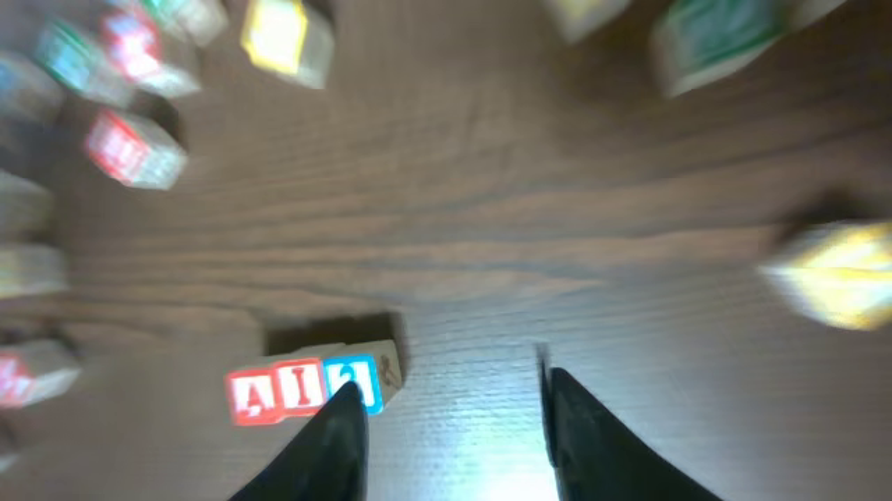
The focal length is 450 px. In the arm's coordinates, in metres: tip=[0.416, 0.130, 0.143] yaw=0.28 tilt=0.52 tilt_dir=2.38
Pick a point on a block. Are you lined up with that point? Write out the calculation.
Block: at (38, 366)
Spot straight below the gripper: (520, 319)
Error right in the image: about -0.320 m
Error up in the image: about -0.043 m
Image right, in the arm's axes = (cos(yaw), sin(yaw)) = (cos(0.28), sin(0.28)) = (0.961, 0.276)
Image up, in the arm's axes = (-sin(yaw), cos(yaw)) = (-0.276, 0.961)
Move = error right * image right + error up * image up = -0.320 * (0.961, 0.276) + (-0.043) * (-0.276, 0.961) = (-0.296, -0.130) m
New position = tip + move = (0.416, 0.130) + (-0.296, -0.130) = (0.120, 0.000) m
Length of the move = sqrt((-0.296)^2 + (-0.130)^2) = 0.323 m
Lined up (within 0.02 m)? 0.323 >= 0.02, so no
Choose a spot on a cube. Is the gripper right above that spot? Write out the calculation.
Cube: at (134, 152)
Spot straight below the gripper: (520, 319)
Error right in the image: about -0.218 m
Error up in the image: about 0.093 m
Image right, in the arm's axes = (cos(yaw), sin(yaw)) = (cos(0.28), sin(0.28)) = (0.961, 0.276)
Image up, in the arm's axes = (-sin(yaw), cos(yaw)) = (-0.276, 0.961)
Move = error right * image right + error up * image up = -0.218 * (0.961, 0.276) + 0.093 * (-0.276, 0.961) = (-0.235, 0.029) m
New position = tip + move = (0.416, 0.130) + (-0.235, 0.029) = (0.181, 0.159) m
Length of the move = sqrt((-0.235)^2 + 0.029^2) = 0.237 m
Lined up (within 0.02 m)? 0.237 >= 0.02, so no
